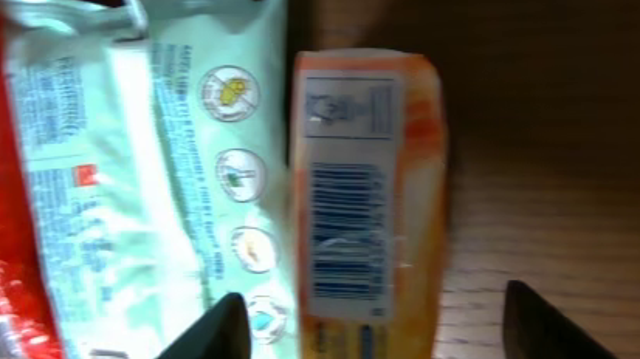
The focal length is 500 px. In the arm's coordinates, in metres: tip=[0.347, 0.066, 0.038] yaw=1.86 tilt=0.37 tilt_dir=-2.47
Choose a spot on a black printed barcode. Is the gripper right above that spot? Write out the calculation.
Black printed barcode: at (349, 205)
Spot straight below the gripper: (363, 332)
Offset right in the image ~ -0.002 m
Offset up in the image ~ 0.026 m
Image right, in the arm's axes = (cos(yaw), sin(yaw)) = (cos(1.86), sin(1.86)) = (-0.285, 0.958)
Image up, in the arm's axes = (-sin(yaw), cos(yaw)) = (-0.958, -0.285)
Move = offset right * image right + offset up * image up = -0.002 * (-0.285, 0.958) + 0.026 * (-0.958, -0.285) = (-0.024, -0.009) m
New position = tip + move = (0.347, 0.066) + (-0.024, -0.009) = (0.323, 0.057) m
Length of the move = sqrt((-0.024)**2 + (-0.009)**2) = 0.026 m
Lined up (within 0.02 m)? 0.026 >= 0.02, so no
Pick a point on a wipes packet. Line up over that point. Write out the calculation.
Wipes packet: at (371, 143)
Spot straight below the gripper: (363, 332)
Offset right in the image ~ 0.002 m
Offset up in the image ~ 0.036 m
Image right, in the arm's axes = (cos(yaw), sin(yaw)) = (cos(1.86), sin(1.86)) = (-0.285, 0.958)
Image up, in the arm's axes = (-sin(yaw), cos(yaw)) = (-0.958, -0.285)
Move = offset right * image right + offset up * image up = 0.002 * (-0.285, 0.958) + 0.036 * (-0.958, -0.285) = (-0.035, -0.008) m
New position = tip + move = (0.347, 0.066) + (-0.035, -0.008) = (0.312, 0.058) m
Length of the move = sqrt((-0.035)**2 + (-0.008)**2) = 0.036 m
Already lined up (within 0.02 m)? 0.036 >= 0.02, so no
